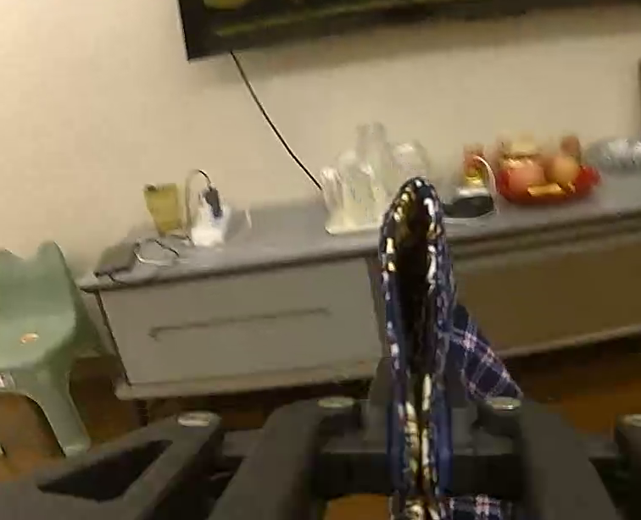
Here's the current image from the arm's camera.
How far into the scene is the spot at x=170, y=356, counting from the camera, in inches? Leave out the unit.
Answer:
53.6
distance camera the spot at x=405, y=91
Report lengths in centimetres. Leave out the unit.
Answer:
140.4
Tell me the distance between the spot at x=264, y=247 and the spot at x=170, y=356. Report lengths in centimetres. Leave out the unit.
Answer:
32.8
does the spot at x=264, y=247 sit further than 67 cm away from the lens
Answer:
yes
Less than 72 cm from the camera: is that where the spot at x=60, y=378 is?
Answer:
no
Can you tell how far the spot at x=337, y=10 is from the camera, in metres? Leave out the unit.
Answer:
1.272
